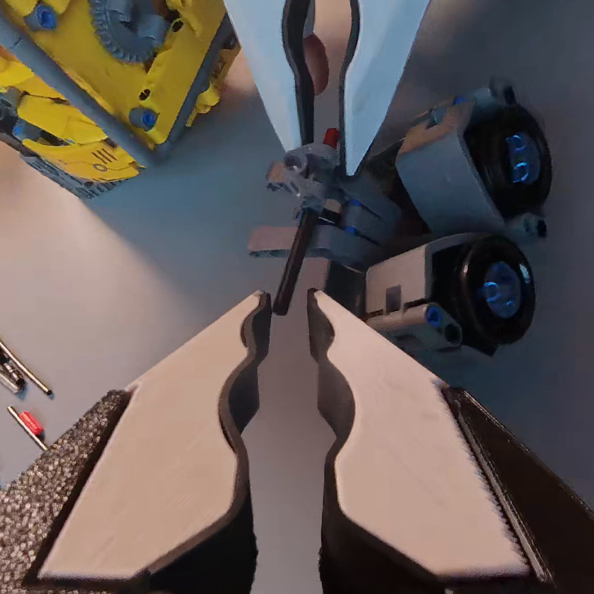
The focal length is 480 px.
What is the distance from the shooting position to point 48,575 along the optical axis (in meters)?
0.060

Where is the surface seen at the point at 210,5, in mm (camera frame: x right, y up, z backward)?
(-37, 122, -222)

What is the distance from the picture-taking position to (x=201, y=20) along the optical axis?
22.0cm

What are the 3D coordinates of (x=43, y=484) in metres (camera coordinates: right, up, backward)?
(-0.040, -0.030, -0.073)

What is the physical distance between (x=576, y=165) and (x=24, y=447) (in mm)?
277

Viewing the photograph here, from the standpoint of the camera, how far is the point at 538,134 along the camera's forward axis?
6.00 inches

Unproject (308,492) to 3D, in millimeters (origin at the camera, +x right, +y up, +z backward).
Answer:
(4, -74, -174)

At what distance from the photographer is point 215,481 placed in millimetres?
74

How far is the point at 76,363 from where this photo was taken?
9.69 inches

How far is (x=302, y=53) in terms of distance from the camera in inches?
5.96

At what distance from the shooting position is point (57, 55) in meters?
0.179

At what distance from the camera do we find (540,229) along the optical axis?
157 millimetres

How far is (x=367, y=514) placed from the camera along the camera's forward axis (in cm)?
6.8
